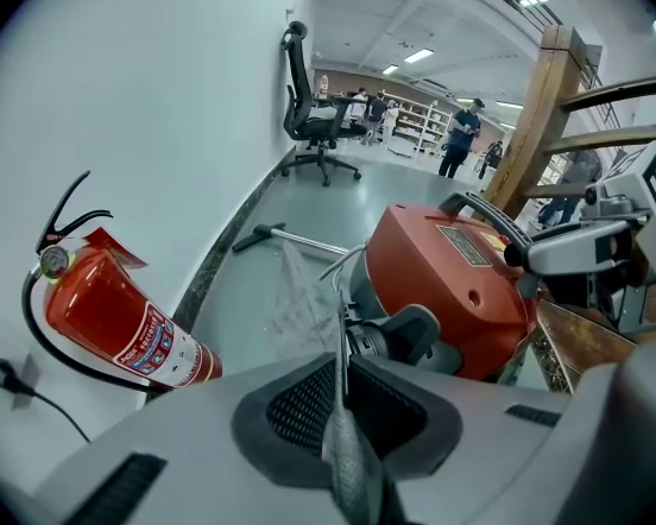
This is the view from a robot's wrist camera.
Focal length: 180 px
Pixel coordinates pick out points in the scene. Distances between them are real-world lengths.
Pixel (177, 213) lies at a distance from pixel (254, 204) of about 588mm.
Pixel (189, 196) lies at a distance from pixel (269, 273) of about 361mm.
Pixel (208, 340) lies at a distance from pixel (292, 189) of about 1072mm.
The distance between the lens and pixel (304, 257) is 708mm.
